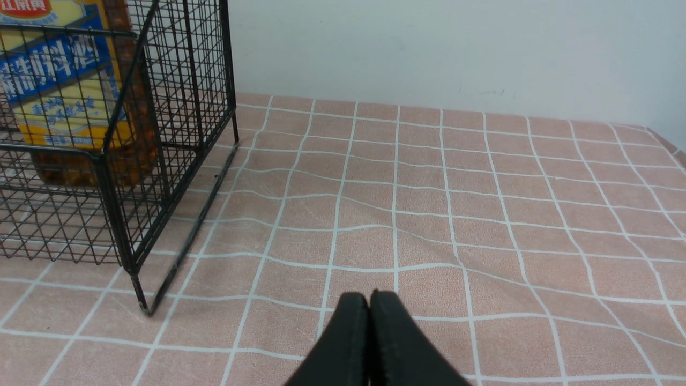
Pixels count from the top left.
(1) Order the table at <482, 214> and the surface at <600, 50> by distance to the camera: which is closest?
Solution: The table at <482, 214>
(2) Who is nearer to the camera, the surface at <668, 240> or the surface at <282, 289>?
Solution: The surface at <282, 289>
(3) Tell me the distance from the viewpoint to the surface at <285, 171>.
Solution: 18.1 inches
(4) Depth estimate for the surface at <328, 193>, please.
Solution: 17.0 inches
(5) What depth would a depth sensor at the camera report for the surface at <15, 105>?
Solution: 12.5 inches
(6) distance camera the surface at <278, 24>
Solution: 21.6 inches
